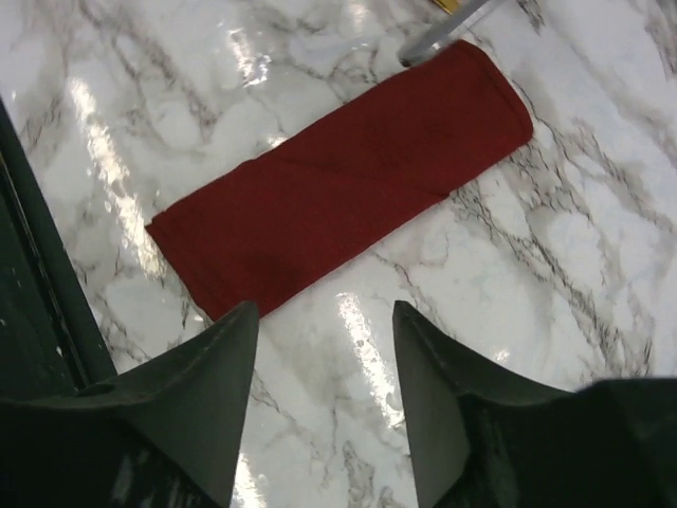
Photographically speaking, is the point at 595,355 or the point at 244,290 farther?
the point at 595,355

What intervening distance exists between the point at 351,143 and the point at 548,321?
0.197 m

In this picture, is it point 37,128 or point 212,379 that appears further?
point 37,128

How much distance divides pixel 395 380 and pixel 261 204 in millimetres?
150

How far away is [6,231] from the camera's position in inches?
10.07

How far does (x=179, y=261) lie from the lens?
0.242 metres

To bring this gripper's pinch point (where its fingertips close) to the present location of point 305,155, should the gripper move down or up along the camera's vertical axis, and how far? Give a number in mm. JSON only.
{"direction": "up", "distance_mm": 84}

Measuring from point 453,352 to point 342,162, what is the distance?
0.192m

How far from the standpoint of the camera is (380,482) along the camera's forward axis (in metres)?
0.282

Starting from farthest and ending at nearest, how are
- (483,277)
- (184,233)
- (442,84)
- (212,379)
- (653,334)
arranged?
(653,334), (483,277), (442,84), (184,233), (212,379)

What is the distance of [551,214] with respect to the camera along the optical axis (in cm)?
31.6

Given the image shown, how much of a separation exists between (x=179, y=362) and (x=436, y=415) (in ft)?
0.185

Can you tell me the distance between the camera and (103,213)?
0.265 metres

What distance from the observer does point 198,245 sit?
0.245 meters

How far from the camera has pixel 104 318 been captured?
26.1 centimetres

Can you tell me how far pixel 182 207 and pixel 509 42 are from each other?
10.77 inches

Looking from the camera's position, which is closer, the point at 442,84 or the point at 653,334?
the point at 442,84

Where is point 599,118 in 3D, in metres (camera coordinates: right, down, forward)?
(0.206, -0.110, 0.328)

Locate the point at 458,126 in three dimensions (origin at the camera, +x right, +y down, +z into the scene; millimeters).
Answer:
(79, -88, 280)

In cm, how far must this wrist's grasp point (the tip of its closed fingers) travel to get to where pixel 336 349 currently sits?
14.1

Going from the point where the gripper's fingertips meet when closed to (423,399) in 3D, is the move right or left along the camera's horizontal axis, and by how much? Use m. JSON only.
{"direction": "right", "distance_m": 0.026}

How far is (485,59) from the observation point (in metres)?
0.282

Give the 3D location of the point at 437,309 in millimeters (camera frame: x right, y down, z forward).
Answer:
(69, 38, 296)

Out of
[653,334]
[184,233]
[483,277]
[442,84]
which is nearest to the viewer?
[184,233]

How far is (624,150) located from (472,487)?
35.6 cm

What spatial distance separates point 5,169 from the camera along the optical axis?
0.259 meters

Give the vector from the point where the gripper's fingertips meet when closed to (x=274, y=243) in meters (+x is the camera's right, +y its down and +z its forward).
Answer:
(-0.035, -0.027, 0.106)
